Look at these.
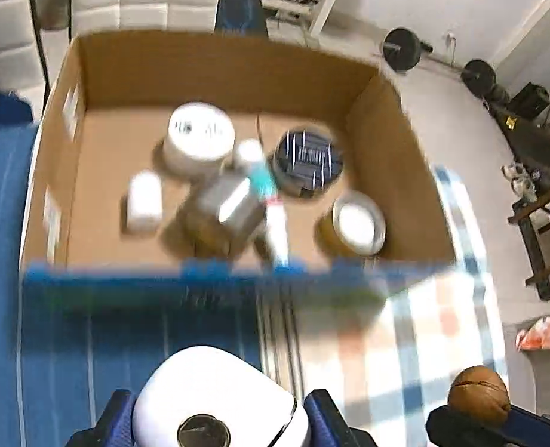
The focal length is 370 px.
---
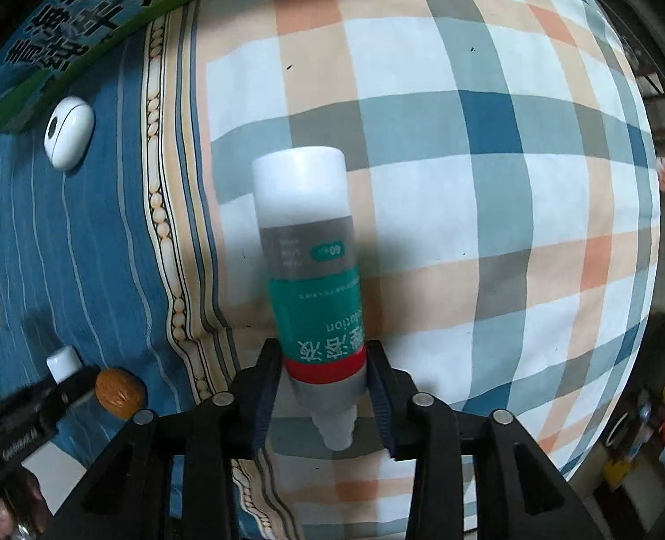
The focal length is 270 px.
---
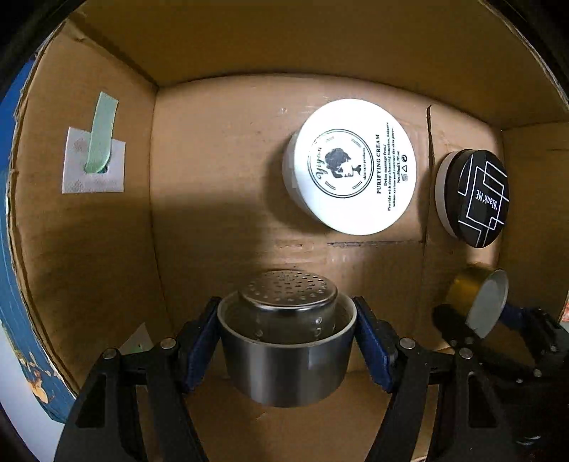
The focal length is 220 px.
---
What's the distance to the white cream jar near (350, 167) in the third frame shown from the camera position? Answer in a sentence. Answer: I'd estimate 78 millimetres.
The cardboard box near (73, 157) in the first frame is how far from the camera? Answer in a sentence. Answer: I'd say 311 millimetres.
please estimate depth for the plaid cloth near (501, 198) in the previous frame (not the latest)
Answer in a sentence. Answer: The camera is 94 millimetres from the plaid cloth near (501, 198) in the previous frame (not the latest).
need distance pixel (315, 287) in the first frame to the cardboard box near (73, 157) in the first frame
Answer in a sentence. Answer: It comes to 252 millimetres.
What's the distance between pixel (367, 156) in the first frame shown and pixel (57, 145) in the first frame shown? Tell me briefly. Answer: About 317 millimetres.
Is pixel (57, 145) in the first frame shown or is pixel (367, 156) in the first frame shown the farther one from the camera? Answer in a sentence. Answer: That would be pixel (367, 156) in the first frame shown.
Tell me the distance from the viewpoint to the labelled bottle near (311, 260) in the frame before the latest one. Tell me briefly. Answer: Roughly 84 millimetres from the viewpoint.
